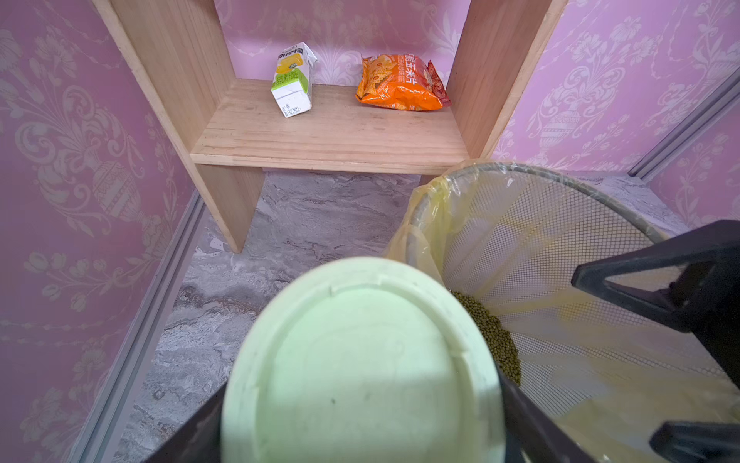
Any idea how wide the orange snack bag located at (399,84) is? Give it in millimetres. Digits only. 84
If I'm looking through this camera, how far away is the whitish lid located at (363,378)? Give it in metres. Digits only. 0.079
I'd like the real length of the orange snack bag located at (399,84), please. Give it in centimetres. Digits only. 13.8
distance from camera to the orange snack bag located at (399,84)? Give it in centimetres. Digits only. 38.8
